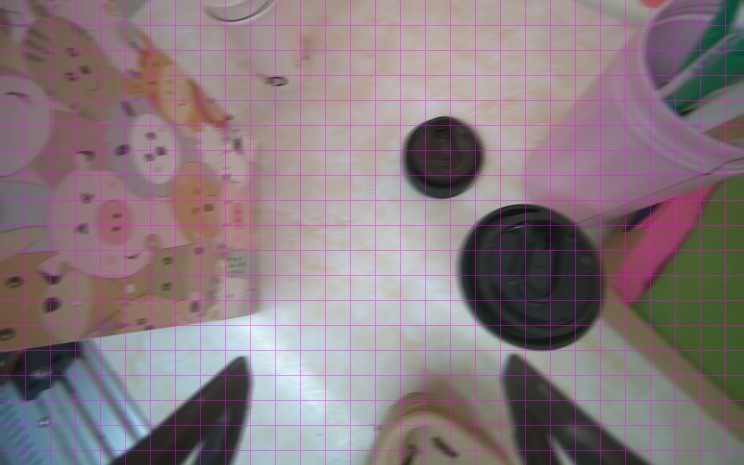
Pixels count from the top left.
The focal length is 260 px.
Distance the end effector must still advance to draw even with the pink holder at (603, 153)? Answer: About 136 mm.
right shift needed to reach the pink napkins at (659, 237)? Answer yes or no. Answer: yes
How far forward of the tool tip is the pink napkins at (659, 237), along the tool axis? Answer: The pink napkins at (659, 237): 146 mm.
